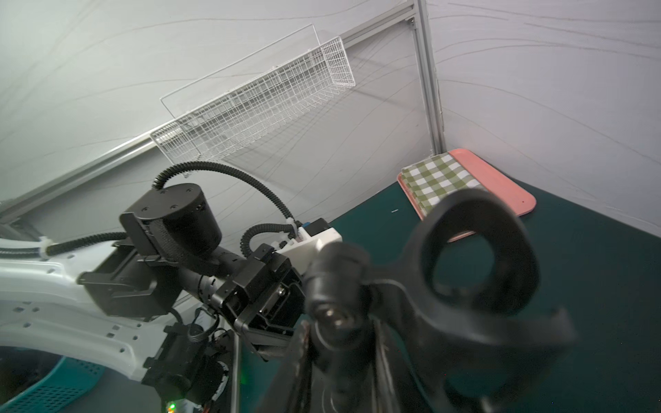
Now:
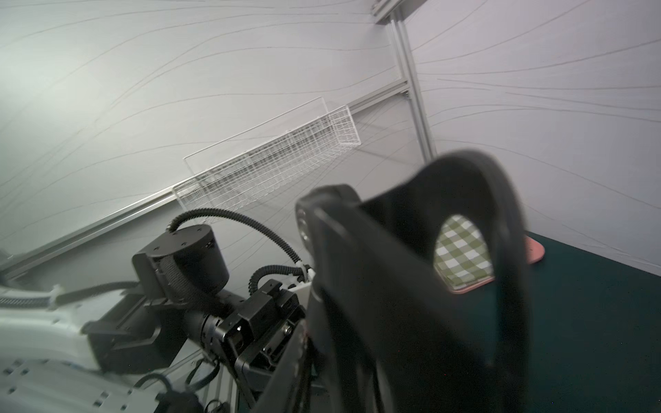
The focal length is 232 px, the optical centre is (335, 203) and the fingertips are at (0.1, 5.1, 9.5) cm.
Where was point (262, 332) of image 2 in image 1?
[257, 295]
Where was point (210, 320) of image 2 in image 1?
[205, 279]
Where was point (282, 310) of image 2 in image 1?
[275, 275]
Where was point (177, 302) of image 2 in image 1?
[171, 260]
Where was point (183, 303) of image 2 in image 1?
[177, 262]
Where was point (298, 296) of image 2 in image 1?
[290, 259]
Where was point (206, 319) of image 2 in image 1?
[201, 278]
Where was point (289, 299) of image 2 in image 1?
[281, 264]
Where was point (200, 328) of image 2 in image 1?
[196, 285]
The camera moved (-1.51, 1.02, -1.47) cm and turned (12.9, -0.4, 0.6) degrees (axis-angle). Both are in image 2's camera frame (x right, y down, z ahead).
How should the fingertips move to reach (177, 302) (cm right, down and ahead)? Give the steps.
Same point in image 1: (171, 260)
Lens distortion: small
Corrected for the turn = (171, 260) rotated by (-12.9, 0.4, -0.6) degrees = (160, 321)
Disparity in y = 321 − 302 = 19 px
Pixels from centre = 321 − 203 = 118 px
Depth = (focal length × move down − pixels from centre × move ahead) / disparity = (232 × 1.02 − 118 × (-1.47)) / 19 = (236.64 − (-173.46)) / 19 = 410.1 / 19 = 21.6 cm
Right of the camera ≈ -14.8 cm
Down from the camera ≈ 8.7 cm
Offset = (right, down, depth) − fingertips = (-14.8, 8.7, 21.6) − (0.1, 5.1, 9.5) = (-14.9, 3.6, 12.1) cm
Between the fingers? no
